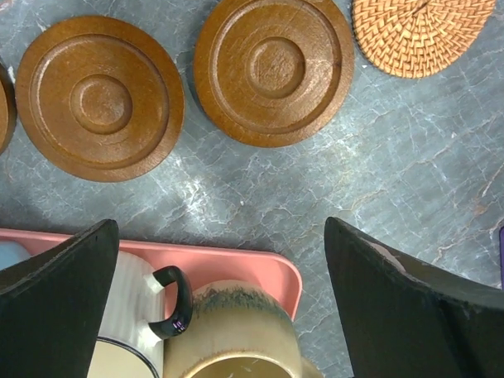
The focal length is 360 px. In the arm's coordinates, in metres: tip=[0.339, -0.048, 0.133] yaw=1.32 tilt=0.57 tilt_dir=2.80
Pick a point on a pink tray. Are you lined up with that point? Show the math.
Pink tray: at (209, 264)
Where the gripper would land: (210, 154)
Gap right in the image: about -0.001 m
Gap up in the image: about -0.092 m
Image right, in the arm's axes = (cos(yaw), sin(yaw)) = (cos(1.32), sin(1.32)) = (0.248, 0.969)
Image up, in the arm's axes = (-sin(yaw), cos(yaw)) = (-0.969, 0.248)
Move = gap right * image right + gap up * image up = -0.001 * (0.248, 0.969) + (-0.092) * (-0.969, 0.248) = (0.089, -0.024) m
Goal = tip + move = (0.339, -0.048) + (0.089, -0.024) = (0.428, -0.072) m
Length of the move = sqrt(0.089^2 + (-0.024)^2) = 0.092 m
Lined up (within 0.02 m)? 0.092 >= 0.02, so no
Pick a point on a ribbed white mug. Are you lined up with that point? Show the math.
Ribbed white mug: at (134, 330)
Where the gripper would land: (210, 154)
Gap right in the image: about -0.048 m
Gap up in the image: about -0.084 m
Image right, in the arm's axes = (cos(yaw), sin(yaw)) = (cos(1.32), sin(1.32)) = (0.248, 0.969)
Image up, in the arm's axes = (-sin(yaw), cos(yaw)) = (-0.969, 0.248)
Move = gap right * image right + gap up * image up = -0.048 * (0.248, 0.969) + (-0.084) * (-0.969, 0.248) = (0.069, -0.067) m
Goal = tip + move = (0.339, -0.048) + (0.069, -0.067) = (0.408, -0.115) m
Length of the move = sqrt(0.069^2 + (-0.067)^2) = 0.096 m
Lined up (within 0.02 m)? 0.096 >= 0.02, so no
